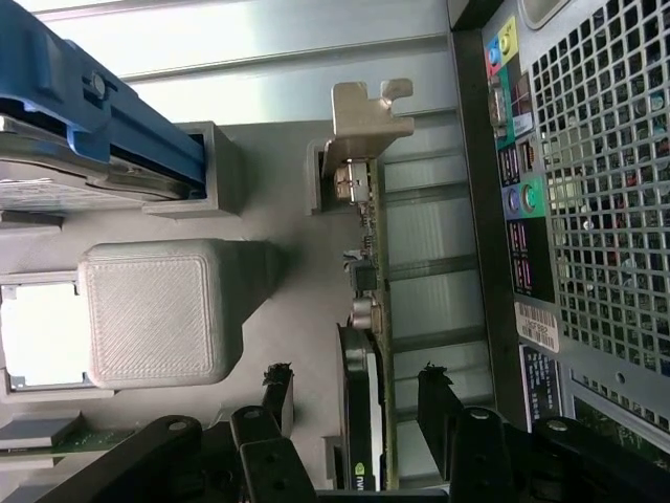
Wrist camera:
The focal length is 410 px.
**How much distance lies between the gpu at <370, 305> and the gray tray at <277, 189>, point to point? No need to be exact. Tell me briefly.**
I'd say 95 millimetres.

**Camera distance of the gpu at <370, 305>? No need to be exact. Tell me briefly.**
Maybe 150 millimetres.

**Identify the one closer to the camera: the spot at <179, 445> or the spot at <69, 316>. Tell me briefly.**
It's the spot at <179, 445>.

